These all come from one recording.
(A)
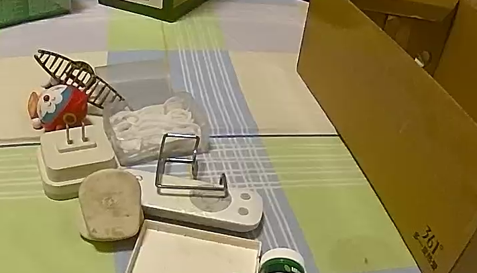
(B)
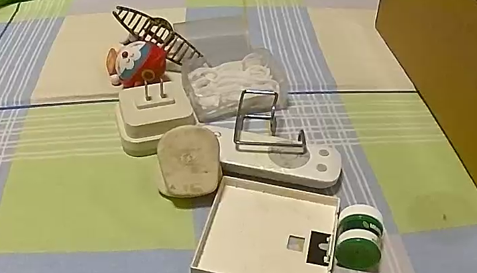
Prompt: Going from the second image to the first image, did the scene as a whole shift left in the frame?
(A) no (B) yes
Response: (B) yes

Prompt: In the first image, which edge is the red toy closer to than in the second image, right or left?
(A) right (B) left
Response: (B) left

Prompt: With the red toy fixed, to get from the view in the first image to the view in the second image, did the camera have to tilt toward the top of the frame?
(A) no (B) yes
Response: (A) no

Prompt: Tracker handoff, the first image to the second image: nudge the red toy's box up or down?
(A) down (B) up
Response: (B) up

